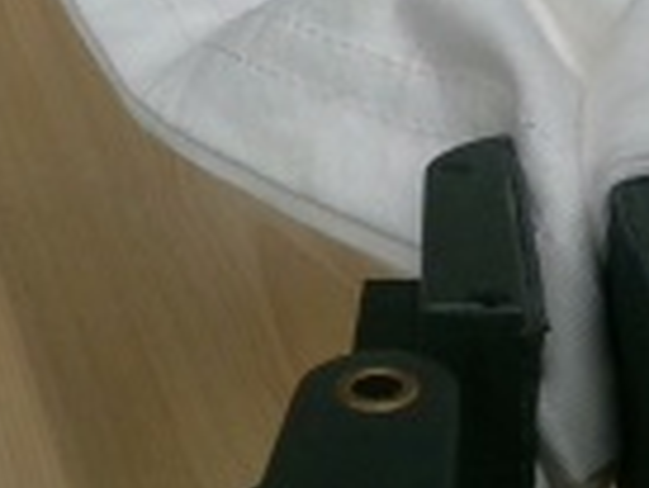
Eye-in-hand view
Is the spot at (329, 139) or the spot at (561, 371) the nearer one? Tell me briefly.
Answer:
The spot at (561, 371) is closer to the camera.
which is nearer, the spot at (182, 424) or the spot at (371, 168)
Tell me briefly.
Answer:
the spot at (371, 168)
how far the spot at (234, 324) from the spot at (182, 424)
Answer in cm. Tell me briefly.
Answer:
Roughly 2.9 cm.
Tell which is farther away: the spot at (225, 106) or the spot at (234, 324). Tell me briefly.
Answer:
Farther: the spot at (234, 324)
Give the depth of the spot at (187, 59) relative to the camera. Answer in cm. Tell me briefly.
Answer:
Its depth is about 13.8 cm.
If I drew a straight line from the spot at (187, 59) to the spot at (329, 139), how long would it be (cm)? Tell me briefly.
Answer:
2.9 cm or so.
